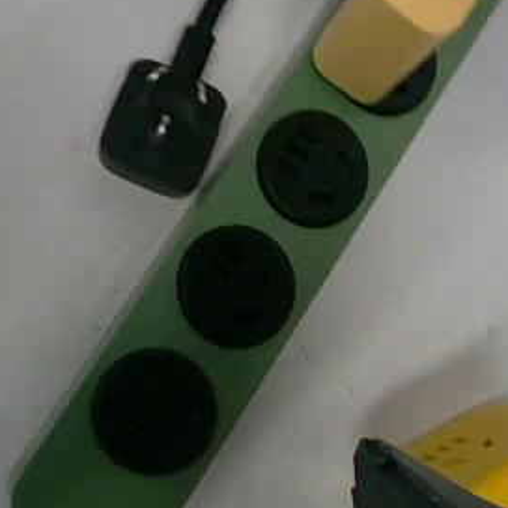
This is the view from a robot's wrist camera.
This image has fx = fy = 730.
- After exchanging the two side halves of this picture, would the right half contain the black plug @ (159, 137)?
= yes
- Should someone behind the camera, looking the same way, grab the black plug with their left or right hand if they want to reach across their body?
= right
